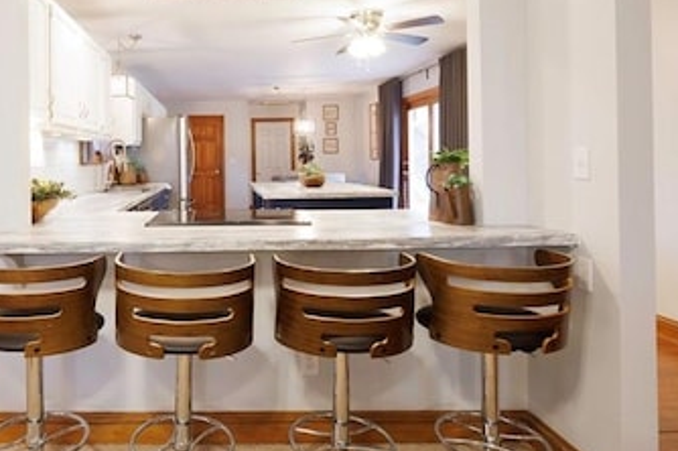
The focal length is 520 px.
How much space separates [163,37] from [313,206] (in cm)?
214

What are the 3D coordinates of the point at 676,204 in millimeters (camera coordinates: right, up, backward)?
(2132, 186, -4009)

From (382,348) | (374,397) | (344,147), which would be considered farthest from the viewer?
(344,147)

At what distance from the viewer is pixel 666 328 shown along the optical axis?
4222 mm

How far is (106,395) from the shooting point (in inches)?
88.2

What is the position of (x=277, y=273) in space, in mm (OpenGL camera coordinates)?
(-231, -160, -1843)

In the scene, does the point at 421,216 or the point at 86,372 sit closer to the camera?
the point at 86,372

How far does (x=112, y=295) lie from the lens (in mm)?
2195

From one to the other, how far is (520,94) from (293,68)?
4.37m

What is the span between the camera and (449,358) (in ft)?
8.49

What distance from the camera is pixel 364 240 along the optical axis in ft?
6.84

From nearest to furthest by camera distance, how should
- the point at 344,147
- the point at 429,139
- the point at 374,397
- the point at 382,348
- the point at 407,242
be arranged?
the point at 382,348 → the point at 407,242 → the point at 374,397 → the point at 429,139 → the point at 344,147

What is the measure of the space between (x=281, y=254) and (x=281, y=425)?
0.76 metres

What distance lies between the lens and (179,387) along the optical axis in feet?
5.85

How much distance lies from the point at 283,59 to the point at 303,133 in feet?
12.9

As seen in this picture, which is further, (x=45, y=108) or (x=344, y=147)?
(x=344, y=147)

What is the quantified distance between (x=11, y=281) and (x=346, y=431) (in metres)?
1.25

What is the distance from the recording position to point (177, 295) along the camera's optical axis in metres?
1.70

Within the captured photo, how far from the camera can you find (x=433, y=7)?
167 inches

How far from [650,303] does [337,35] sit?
3.43 metres

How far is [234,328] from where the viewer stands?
67.3 inches

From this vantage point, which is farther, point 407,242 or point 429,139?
point 429,139

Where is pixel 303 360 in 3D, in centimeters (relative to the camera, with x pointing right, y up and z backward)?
(-19, -59, -242)
